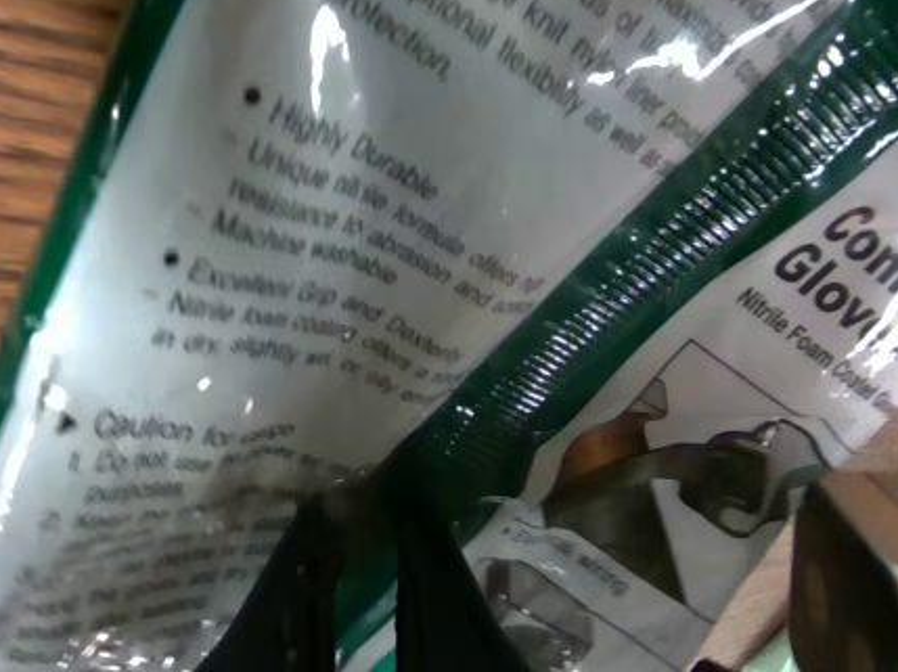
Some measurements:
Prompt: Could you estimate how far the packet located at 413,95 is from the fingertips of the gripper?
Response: 6.0 cm

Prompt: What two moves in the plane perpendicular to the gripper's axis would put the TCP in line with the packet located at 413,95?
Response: right by 0.7 cm, up by 5.9 cm

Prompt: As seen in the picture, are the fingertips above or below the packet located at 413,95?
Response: below

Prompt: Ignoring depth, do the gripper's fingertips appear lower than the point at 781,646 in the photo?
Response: no

